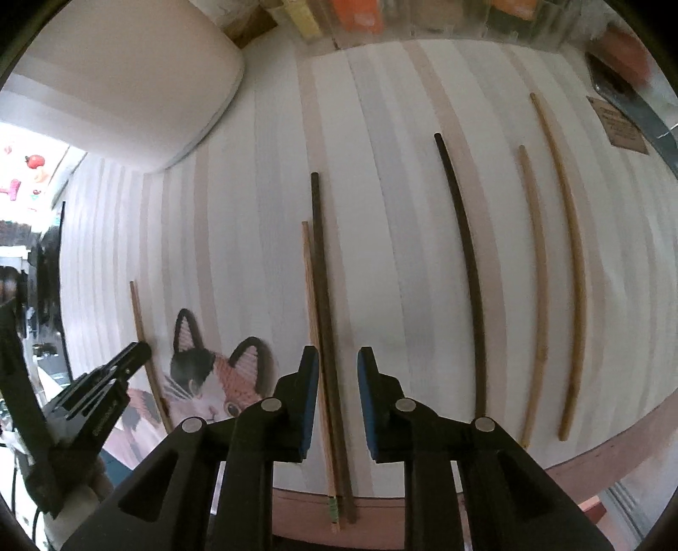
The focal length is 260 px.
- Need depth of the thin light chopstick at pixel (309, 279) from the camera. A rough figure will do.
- about 16 cm
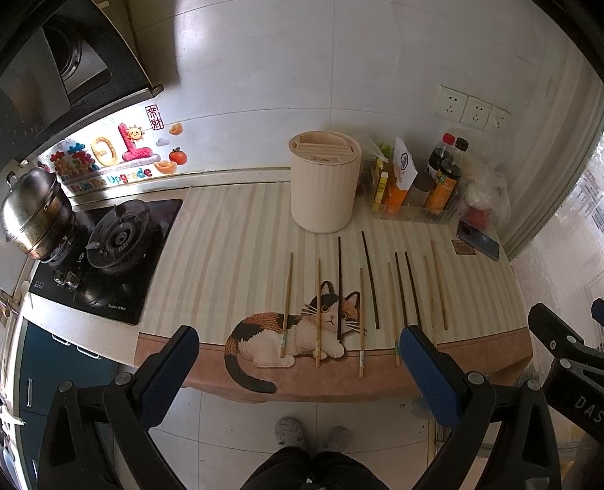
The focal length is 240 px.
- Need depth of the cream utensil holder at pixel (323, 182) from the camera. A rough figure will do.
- about 45 cm
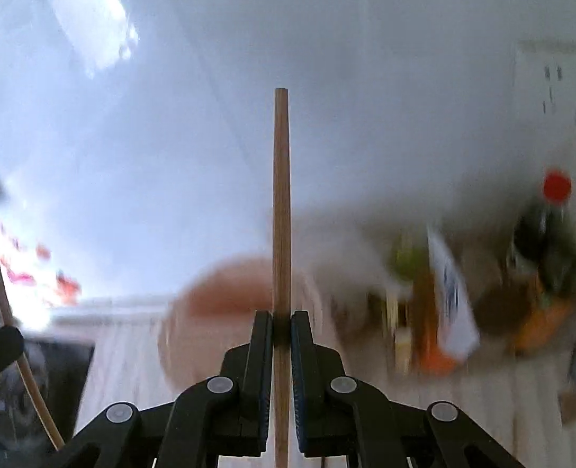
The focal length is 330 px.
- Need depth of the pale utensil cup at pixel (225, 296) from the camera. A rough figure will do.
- about 31 cm
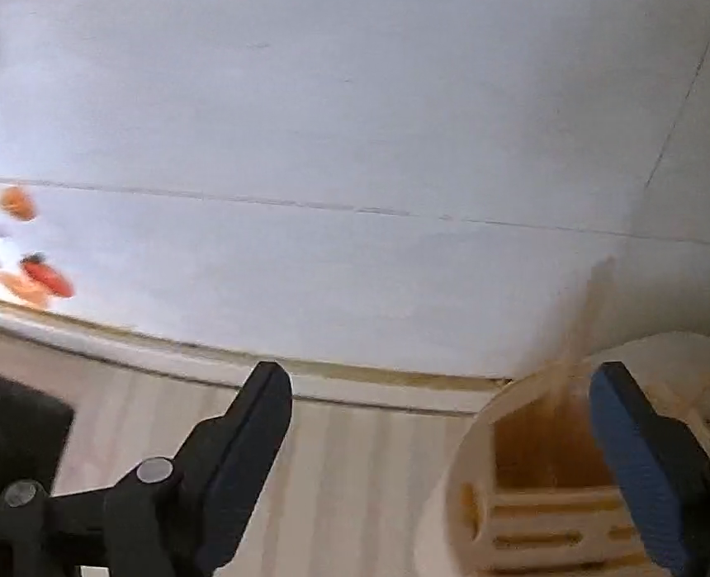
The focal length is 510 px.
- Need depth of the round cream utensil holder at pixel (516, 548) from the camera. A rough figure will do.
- about 19 cm
